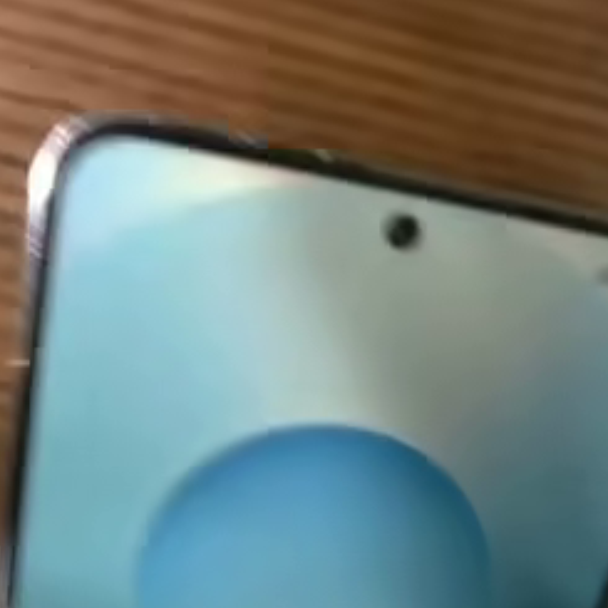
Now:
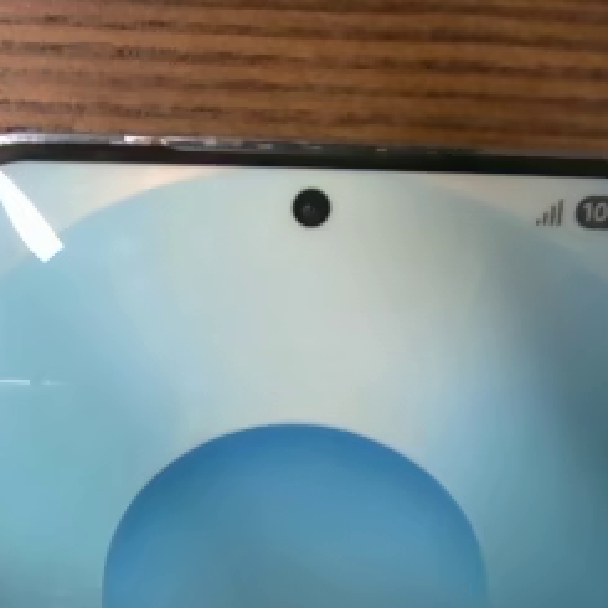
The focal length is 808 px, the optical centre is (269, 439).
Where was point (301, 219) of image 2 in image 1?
[392, 241]
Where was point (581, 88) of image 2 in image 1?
out of view
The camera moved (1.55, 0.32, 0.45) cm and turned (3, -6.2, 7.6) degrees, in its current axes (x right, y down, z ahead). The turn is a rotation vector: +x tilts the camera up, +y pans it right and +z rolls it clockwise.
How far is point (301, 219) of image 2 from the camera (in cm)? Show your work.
Same point in image 1: (392, 241)
Lens distortion: small
Without the rotation = (392, 241) rotated by (-3, 6.2, -7.6) degrees = (456, 261)
Shift in x = 456 - 301 = 155 px
Pixels from centre = 456 - 269 = 187 px
Depth = (focal length * move right - pixels from centre * move ahead) / shift = (808 * 1.55 - 187 * 0.45) / 155 = (1252.4 - 84.15) / 155 = 1168.25 / 155 = 7.5 cm
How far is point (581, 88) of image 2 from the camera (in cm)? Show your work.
Same point in image 1: out of view, so can't triangulate
Estimated depth: about 7.8 cm
